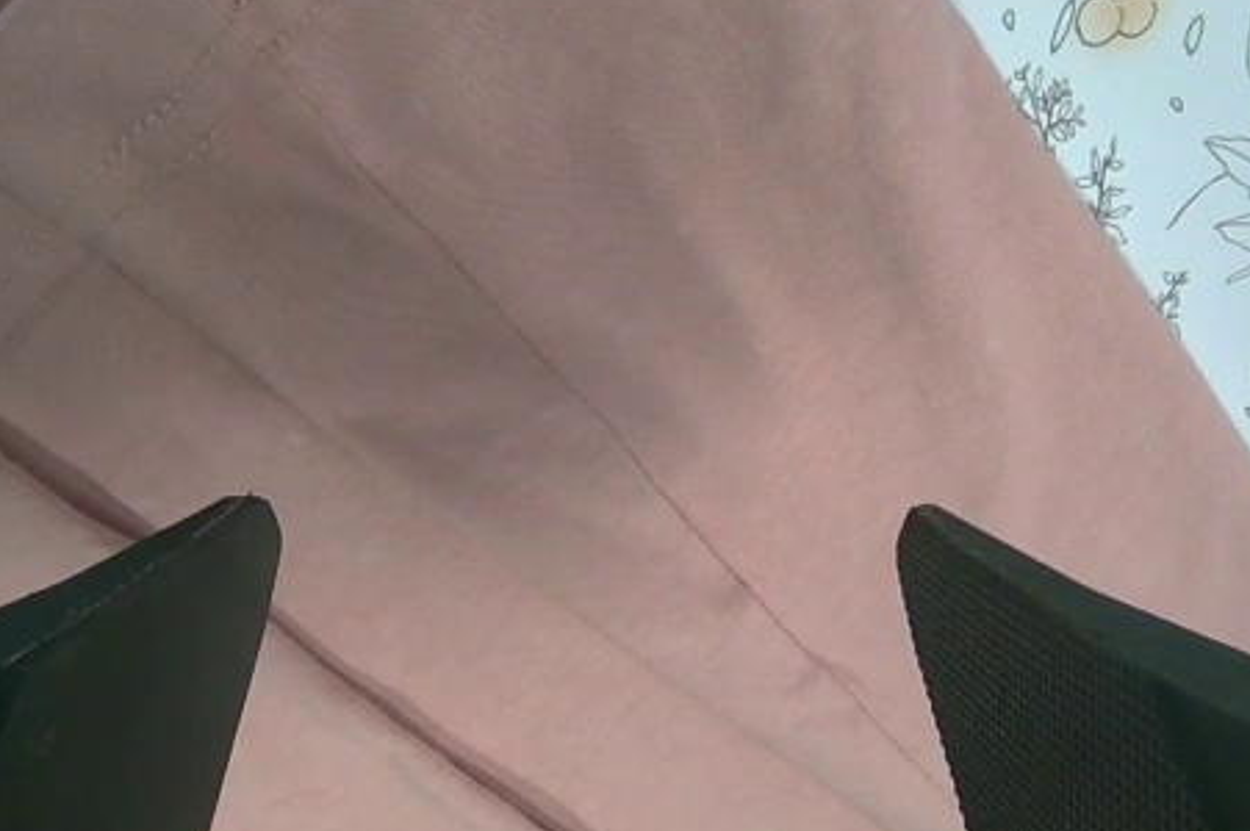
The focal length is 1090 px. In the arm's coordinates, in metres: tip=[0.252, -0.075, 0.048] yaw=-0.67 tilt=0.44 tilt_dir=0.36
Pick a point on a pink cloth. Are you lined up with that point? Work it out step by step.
Pink cloth: at (478, 150)
Where the gripper would land: (529, 400)
Offset right in the image ≈ -0.007 m
Offset up in the image ≈ 0.042 m
Image right, in the arm's axes = (cos(yaw), sin(yaw)) = (cos(-0.67), sin(-0.67)) = (0.784, -0.621)
Image up, in the arm's axes = (-sin(yaw), cos(yaw)) = (0.621, 0.784)
Move = offset right × image right + offset up × image up = -0.007 × (0.784, -0.621) + 0.042 × (0.621, 0.784) = (0.021, 0.037) m
New position = tip + move = (0.252, -0.075) + (0.021, 0.037) = (0.273, -0.038) m
Length of the move = √(0.021² + 0.037²) = 0.043 m
Lined up (within 0.02 m)? 0.043 ≥ 0.02, so no
